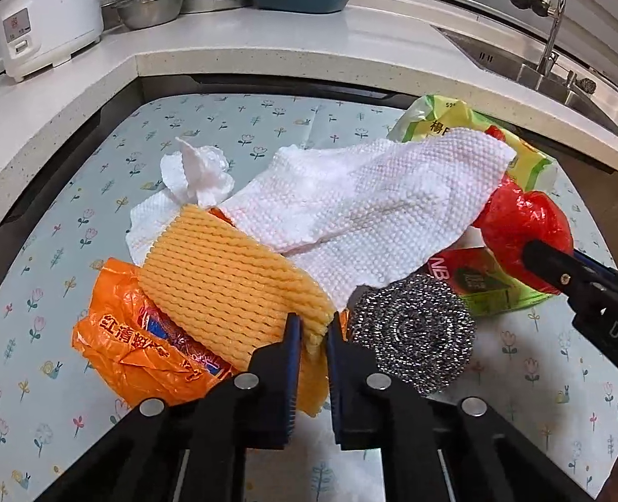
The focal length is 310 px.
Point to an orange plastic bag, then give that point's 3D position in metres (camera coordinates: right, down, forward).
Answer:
(134, 341), at (-0.103, 0.054, 0.157)

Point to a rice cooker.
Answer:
(48, 24)

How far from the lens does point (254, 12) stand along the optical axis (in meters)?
0.537

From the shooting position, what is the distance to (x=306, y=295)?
135 millimetres

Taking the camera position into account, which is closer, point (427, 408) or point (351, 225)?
point (427, 408)

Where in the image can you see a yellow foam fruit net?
(231, 281)

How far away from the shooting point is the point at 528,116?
14.31 inches

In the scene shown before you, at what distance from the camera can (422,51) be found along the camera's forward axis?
422 mm

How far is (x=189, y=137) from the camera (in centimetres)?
33.1

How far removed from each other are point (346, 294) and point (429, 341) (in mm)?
53

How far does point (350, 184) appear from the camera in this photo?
210 mm

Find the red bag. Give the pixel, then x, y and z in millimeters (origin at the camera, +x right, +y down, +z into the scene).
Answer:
[523,215], at (117, -18, 140)

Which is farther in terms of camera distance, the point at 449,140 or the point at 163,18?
the point at 163,18

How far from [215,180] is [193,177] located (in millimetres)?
17

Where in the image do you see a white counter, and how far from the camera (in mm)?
(260, 44), 363 mm

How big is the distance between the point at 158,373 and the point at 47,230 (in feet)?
0.718

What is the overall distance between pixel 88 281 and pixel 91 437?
125 millimetres

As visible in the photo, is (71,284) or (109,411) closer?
(109,411)

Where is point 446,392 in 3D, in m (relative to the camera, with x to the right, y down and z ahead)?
(0.088, 0.092, 0.172)

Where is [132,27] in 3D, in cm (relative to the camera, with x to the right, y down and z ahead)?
(-39.1, -48.5, 46.8)

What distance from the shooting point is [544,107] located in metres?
0.364

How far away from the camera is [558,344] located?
19.1 centimetres

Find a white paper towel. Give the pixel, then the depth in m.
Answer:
[362, 215], 0.181 m
